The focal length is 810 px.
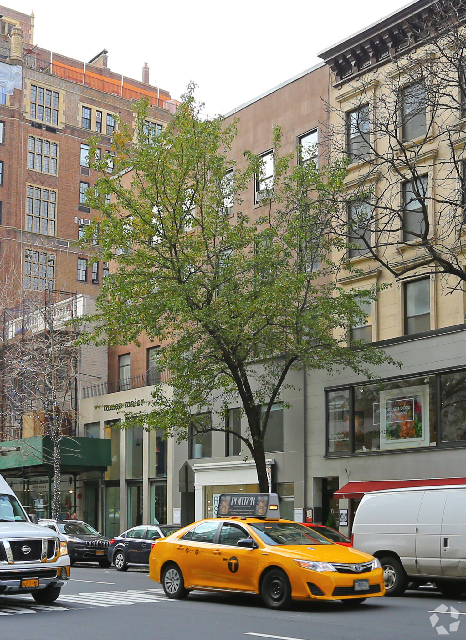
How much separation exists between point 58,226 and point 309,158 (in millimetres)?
45546

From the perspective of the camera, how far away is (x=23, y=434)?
45844mm

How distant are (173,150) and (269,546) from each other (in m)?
14.1

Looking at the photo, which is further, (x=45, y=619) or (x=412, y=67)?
(x=412, y=67)

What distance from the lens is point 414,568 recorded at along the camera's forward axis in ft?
49.6

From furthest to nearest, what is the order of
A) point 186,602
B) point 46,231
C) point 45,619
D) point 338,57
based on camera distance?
point 46,231, point 338,57, point 186,602, point 45,619

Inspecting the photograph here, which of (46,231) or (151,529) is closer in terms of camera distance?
(151,529)

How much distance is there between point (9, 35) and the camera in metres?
68.2

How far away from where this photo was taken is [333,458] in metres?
27.1

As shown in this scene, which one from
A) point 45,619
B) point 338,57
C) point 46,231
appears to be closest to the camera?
point 45,619

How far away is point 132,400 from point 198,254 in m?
15.6

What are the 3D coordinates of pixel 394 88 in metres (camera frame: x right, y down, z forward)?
(4.28, -6.16, 21.47)

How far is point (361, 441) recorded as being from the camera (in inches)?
1048

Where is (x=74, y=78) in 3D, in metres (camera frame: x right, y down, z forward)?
(-13.98, -21.35, 71.44)

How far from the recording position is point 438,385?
2406cm

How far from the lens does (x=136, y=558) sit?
24.9 meters

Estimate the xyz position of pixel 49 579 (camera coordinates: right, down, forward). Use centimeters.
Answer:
(-302, 428, 1334)

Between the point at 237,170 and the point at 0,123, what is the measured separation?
43971 mm

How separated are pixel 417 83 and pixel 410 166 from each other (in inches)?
70.5

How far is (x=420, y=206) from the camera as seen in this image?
85.1ft

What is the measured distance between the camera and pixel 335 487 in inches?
1081

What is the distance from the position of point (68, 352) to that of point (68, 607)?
27.8m
